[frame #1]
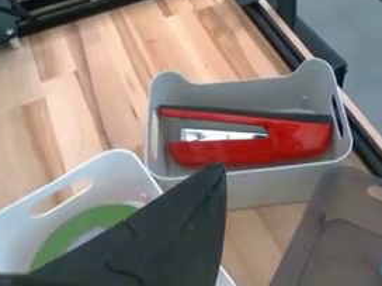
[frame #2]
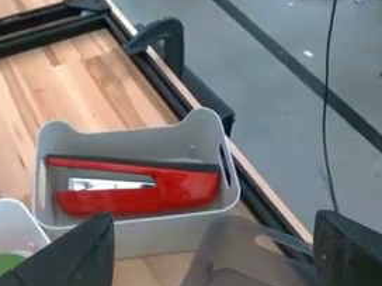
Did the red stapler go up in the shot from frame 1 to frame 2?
no

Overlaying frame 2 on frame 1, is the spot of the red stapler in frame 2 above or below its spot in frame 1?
below

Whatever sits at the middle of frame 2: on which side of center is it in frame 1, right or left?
right

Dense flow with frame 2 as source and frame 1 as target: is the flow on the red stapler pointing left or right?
right

